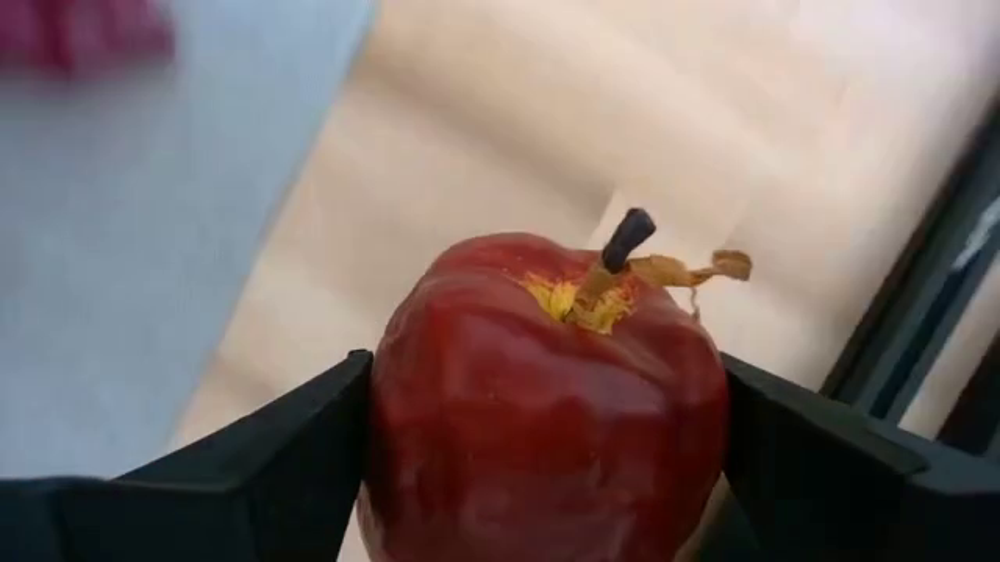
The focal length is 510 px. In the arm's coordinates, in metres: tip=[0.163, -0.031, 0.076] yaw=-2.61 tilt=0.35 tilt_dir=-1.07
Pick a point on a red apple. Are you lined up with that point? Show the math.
Red apple: pixel (546, 408)
Where the gripper would land: (547, 369)
Offset right in the picture ≈ -0.004 m
Offset up in the picture ≈ 0.001 m
Picture right, in the arm's axes = (cos(yaw), sin(yaw)) = (cos(-2.61), sin(-2.61)) = (-0.862, -0.507)
Picture up, in the arm's axes = (-sin(yaw), cos(yaw)) = (0.507, -0.862)
Move = offset right · picture right + offset up · picture up = -0.004 · (-0.862, -0.507) + 0.001 · (0.507, -0.862) = (0.004, 0.001) m
New position = tip + move = (0.163, -0.031) + (0.004, 0.001) = (0.167, -0.030) m
Distance to move = √(0.004² + 0.001²) = 0.004 m
Lined up (within 0.02 m)? 0.004 < 0.02, so yes
